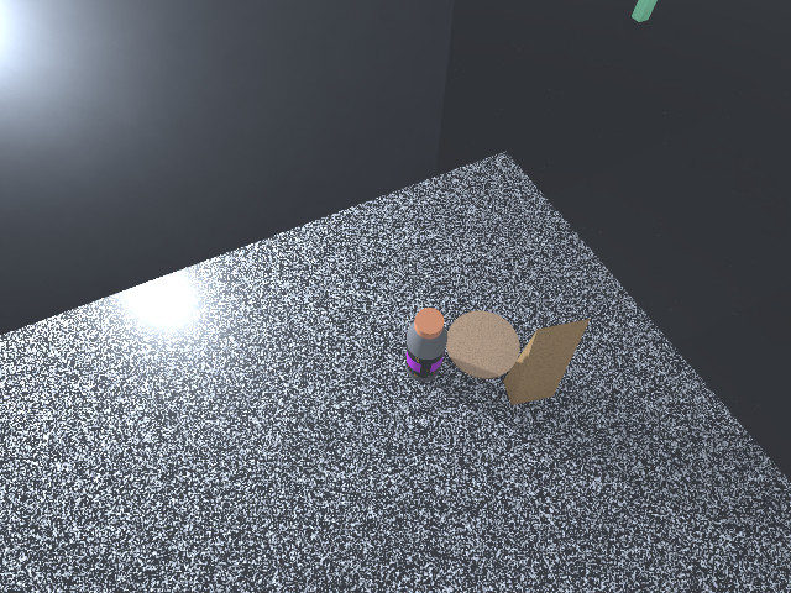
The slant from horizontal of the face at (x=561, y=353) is 78°.
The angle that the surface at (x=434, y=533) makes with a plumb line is 90°.
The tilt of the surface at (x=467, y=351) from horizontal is 0°.
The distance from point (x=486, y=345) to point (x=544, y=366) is 0.104 m.
